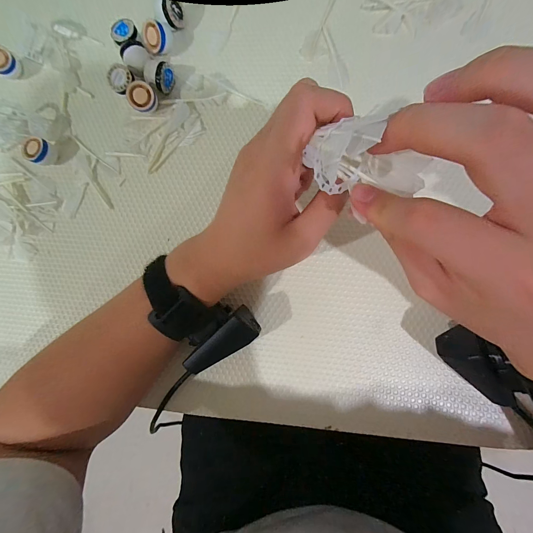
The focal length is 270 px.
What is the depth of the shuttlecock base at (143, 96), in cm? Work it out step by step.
Edges: (126, 96), (157, 96)
True size ~ 3.2 cm
Size in pixels = 157 - 126 = 31 px
Distance = focal length * true size / size in pixels = 270 * 3.2 / 31 = 27.9 cm
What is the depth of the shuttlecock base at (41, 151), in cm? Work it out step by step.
Edges: (21, 151), (57, 151)
True size ~ 3.8 cm
Size in pixels = 57 - 21 = 36 px
Distance = focal length * true size / size in pixels = 270 * 3.8 / 36 = 28.5 cm
